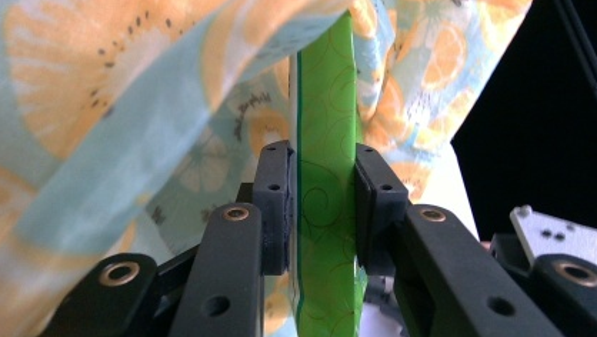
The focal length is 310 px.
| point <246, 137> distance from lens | 19.1 centimetres |
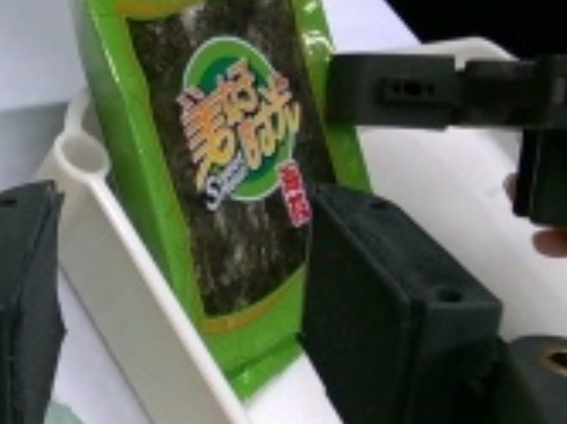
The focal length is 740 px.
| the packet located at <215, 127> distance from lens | 21.5 centimetres |
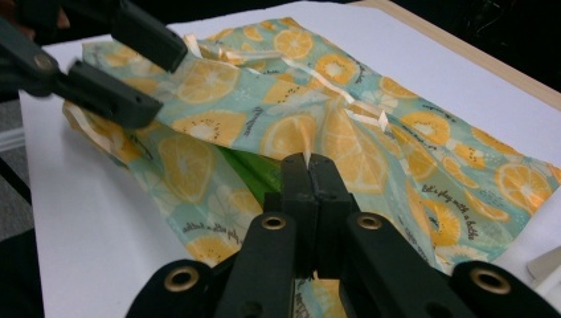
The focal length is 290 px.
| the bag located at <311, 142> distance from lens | 13.7 centimetres |
